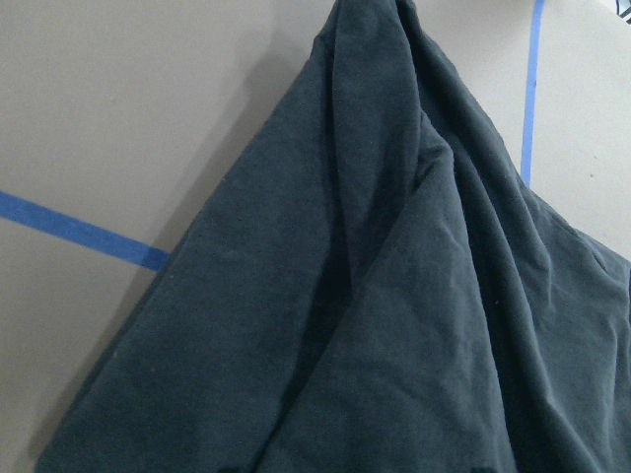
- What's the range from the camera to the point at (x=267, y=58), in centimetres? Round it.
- I'd estimate 26 centimetres.
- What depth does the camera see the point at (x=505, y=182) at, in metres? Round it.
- Its depth is about 0.25 metres.
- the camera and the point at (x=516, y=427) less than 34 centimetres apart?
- yes
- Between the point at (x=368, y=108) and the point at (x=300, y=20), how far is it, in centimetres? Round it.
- approx 10 centimetres
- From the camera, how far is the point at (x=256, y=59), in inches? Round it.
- Around 10 inches.
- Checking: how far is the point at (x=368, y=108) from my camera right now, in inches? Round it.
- 8 inches from the camera.
